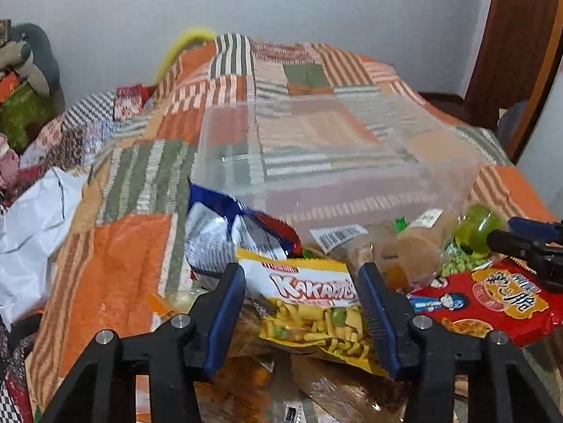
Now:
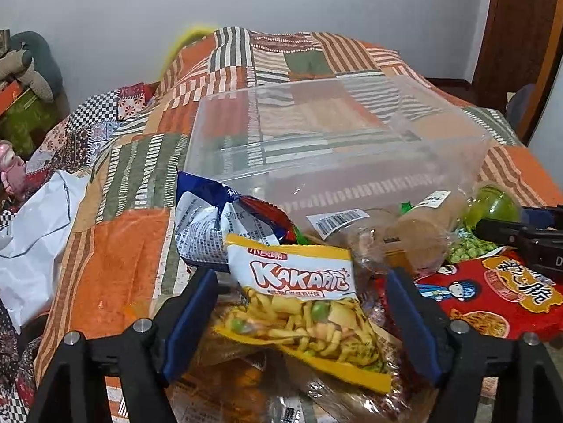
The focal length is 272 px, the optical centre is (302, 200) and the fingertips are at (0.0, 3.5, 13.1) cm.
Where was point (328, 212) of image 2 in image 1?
[329, 226]
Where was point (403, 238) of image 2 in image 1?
[401, 256]
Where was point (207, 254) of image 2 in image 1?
[217, 264]
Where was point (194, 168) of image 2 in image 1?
[199, 178]
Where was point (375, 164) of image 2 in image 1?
[372, 181]
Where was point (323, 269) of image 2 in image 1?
[331, 281]
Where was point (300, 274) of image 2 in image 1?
[314, 285]
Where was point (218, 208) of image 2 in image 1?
[228, 221]
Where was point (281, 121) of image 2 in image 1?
[280, 133]
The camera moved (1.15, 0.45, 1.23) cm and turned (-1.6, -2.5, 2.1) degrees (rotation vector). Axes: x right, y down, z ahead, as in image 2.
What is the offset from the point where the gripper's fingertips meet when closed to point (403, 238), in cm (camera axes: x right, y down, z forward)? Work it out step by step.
Same point in image 1: (401, 256)
Lens distortion: small
Corrected for the turn = (401, 256) rotated by (1.6, 2.5, -2.1) degrees = (416, 245)
Shift in x = 416 - 403 = 13 px
Pixels from centre = 416 - 302 = 114 px
Depth = (focal length * move right - pixels from centre * move ahead) / shift = (272 * 1.15 - 114 * 1.23) / 13 = (312.8 - 140.22) / 13 = 172.58 / 13 = 13.3 cm
Right of the camera ~ 5.2 cm
Down from the camera ~ 2.0 cm
From the fingertips = (right, down, depth) - fingertips = (5.2, 2.0, 13.3) - (0.0, 3.5, 13.1) = (5.2, -1.5, 0.2) cm
Would the fingertips close on that exact spot? no
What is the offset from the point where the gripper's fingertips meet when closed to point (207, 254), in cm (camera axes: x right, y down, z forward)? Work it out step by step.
Same point in image 1: (217, 264)
Lens distortion: small
Corrected for the turn = (217, 264) rotated by (1.6, 2.5, -2.1) degrees = (233, 258)
Shift in x = 233 - 207 = 26 px
Pixels from centre = 233 - 302 = -69 px
Depth = (focal length * move right - pixels from centre * move ahead) / shift = (272 * 1.15 - (-69) * 1.23) / 26 = (312.8 - (-84.87)) / 26 = 397.67 / 26 = 15.3 cm
Right of the camera ~ -5.7 cm
Down from the camera ~ 3.3 cm
From the fingertips = (right, down, depth) - fingertips = (-5.7, 3.3, 15.3) - (0.0, 3.5, 13.1) = (-5.7, -0.2, 2.2) cm
Would the fingertips close on that exact spot? no
